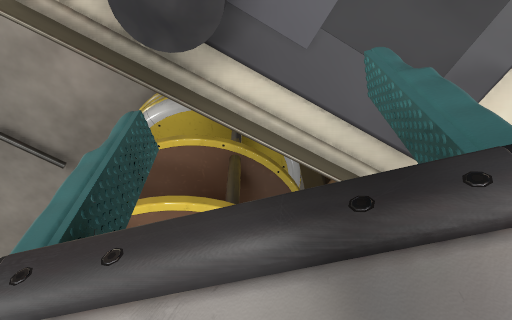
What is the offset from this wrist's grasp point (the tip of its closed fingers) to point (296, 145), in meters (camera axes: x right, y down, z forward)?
(0.041, 0.014, 0.184)

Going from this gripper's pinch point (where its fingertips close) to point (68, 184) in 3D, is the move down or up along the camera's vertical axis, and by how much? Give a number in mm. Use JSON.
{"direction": "down", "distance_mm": 37}

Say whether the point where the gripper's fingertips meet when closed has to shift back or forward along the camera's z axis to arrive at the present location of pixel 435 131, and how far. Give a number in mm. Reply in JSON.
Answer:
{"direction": "back", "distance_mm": 77}

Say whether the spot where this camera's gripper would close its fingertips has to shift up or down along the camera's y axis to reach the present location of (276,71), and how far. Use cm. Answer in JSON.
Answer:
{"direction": "up", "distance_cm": 4.9}

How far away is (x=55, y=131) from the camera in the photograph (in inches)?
51.04

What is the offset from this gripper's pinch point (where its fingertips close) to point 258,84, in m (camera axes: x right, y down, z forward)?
(0.003, -0.044, 0.167)

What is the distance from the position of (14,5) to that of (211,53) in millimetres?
158

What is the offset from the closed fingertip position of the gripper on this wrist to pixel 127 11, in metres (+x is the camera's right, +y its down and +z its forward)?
(-0.093, -0.080, 0.085)

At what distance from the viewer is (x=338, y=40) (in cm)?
30.9

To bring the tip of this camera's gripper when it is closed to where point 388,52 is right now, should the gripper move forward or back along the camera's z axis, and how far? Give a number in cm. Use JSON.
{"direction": "back", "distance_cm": 2.4}

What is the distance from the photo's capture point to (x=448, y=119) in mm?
104

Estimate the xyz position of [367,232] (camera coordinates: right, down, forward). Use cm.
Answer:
(1.9, 1.2, 6.2)

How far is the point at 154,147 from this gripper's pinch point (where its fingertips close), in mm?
56

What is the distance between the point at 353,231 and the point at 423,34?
296 millimetres

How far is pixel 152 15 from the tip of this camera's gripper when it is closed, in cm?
13.2

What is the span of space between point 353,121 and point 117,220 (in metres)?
0.263

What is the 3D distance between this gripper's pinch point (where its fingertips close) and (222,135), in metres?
0.912

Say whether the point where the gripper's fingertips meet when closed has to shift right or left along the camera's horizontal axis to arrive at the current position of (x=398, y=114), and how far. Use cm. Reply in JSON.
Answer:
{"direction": "right", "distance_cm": 5.4}

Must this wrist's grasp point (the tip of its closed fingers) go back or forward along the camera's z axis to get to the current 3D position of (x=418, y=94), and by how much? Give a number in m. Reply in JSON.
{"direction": "back", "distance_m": 0.062}

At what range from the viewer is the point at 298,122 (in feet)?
1.221
